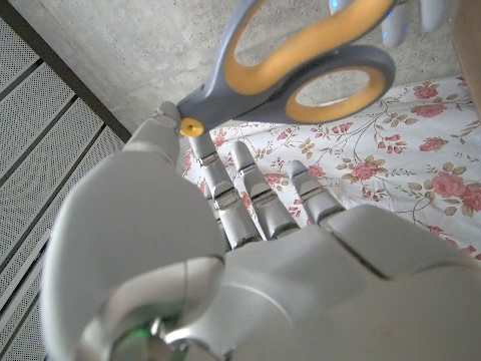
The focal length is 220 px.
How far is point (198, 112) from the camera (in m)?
0.120
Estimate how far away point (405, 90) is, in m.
0.674
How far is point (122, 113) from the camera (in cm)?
139.3
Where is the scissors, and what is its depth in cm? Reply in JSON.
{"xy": [249, 93], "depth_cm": 10.6}
